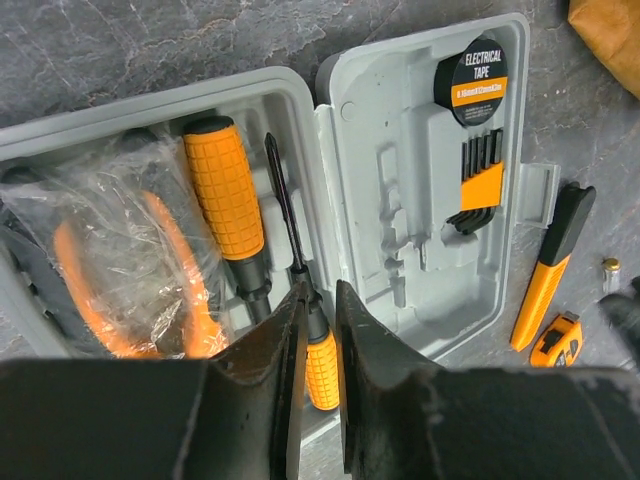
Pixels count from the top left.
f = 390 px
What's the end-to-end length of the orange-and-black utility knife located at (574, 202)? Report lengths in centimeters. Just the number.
15.5
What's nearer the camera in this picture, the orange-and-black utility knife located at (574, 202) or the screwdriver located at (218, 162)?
screwdriver
